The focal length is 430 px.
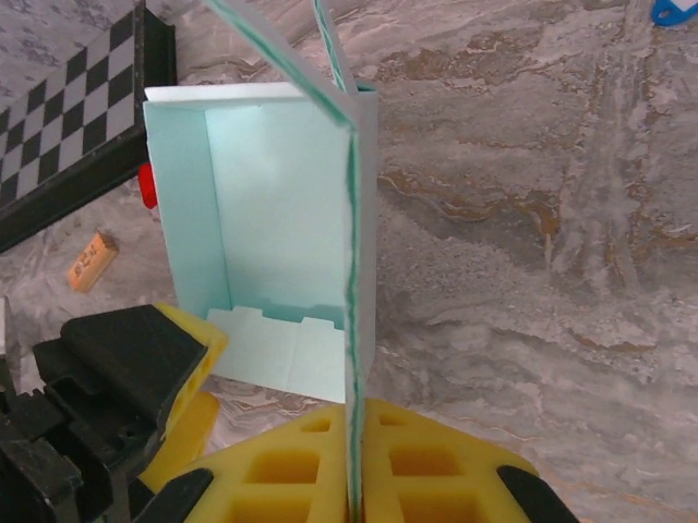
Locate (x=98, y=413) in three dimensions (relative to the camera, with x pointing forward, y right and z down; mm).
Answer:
(155, -93, 56)

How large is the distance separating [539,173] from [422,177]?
76 mm

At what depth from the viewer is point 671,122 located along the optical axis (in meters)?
0.236

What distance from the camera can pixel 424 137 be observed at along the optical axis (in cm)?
30.7

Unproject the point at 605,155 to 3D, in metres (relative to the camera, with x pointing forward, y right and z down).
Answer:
(0.248, 0.150, -0.063)

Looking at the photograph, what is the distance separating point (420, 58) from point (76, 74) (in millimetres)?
415

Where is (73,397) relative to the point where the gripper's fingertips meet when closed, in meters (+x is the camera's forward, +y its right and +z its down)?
(0.063, -0.104, 0.015)

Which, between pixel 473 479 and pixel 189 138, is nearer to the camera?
pixel 473 479

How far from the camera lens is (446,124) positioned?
0.986 feet

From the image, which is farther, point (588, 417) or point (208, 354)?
point (588, 417)

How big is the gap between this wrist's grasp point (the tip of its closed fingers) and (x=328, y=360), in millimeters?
139

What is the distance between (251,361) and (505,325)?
0.488ft

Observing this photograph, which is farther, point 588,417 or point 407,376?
point 407,376

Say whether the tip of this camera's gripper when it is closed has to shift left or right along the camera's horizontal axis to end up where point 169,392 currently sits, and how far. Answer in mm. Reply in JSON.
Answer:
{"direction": "left", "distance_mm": 70}

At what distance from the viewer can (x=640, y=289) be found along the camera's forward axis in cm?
22.4

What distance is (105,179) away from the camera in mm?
459

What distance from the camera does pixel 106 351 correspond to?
0.166 meters

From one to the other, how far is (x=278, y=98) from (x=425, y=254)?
0.145 meters

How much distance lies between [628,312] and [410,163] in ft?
0.541

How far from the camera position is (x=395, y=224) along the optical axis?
0.986ft

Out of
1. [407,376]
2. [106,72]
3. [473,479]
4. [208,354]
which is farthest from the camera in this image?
[106,72]

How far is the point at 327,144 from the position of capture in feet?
0.695

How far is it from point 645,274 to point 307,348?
186mm

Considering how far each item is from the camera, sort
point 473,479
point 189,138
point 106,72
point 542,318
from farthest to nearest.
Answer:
point 106,72 > point 542,318 > point 189,138 > point 473,479

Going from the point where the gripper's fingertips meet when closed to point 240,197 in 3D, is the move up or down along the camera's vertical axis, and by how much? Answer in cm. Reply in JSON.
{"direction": "up", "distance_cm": 7.1}

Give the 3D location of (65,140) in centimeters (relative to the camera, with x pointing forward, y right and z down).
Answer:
(46.7, -31.5, -13.5)

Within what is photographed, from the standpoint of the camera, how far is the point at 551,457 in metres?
0.223
